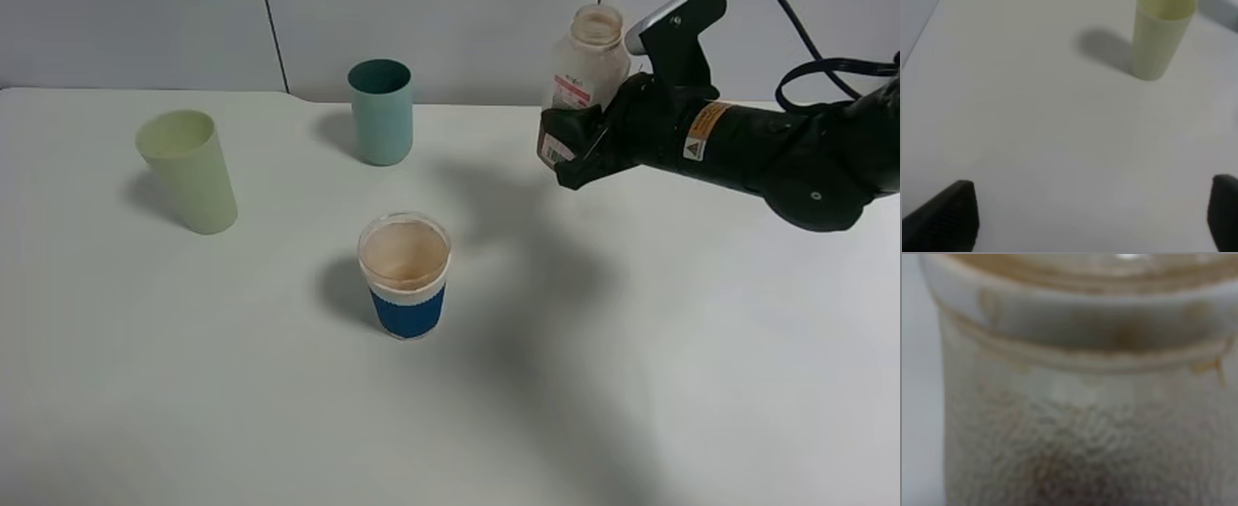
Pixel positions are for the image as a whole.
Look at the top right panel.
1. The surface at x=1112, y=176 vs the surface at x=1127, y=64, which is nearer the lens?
the surface at x=1112, y=176
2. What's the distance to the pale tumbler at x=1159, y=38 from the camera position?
32.3 cm
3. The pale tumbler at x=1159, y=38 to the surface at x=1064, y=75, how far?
13.1 cm
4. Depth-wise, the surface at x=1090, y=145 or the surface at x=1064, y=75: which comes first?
the surface at x=1090, y=145
